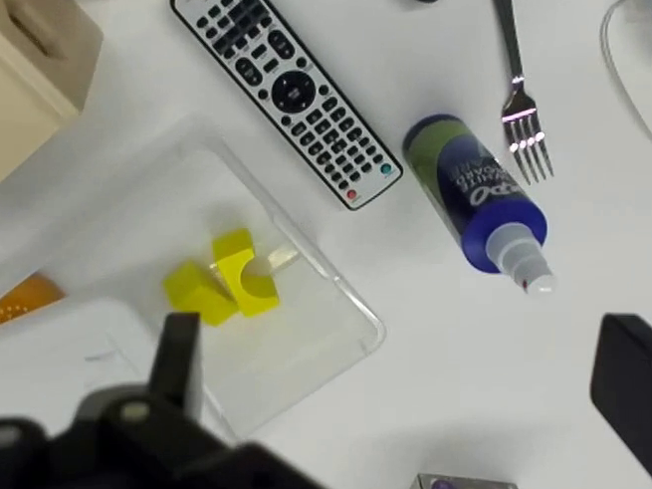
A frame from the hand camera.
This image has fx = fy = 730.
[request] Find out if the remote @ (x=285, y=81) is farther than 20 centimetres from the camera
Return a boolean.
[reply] True
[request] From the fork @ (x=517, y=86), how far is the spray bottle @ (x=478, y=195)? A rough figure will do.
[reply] About 14 centimetres apart.
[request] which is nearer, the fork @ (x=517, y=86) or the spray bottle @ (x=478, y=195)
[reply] The spray bottle sits closer.
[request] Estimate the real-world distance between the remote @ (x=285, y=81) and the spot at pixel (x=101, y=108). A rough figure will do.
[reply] roughly 13 centimetres
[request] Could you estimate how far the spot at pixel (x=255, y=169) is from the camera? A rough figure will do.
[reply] Approximately 54 centimetres.
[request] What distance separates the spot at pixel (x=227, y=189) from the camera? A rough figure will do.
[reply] It's about 55 centimetres away.
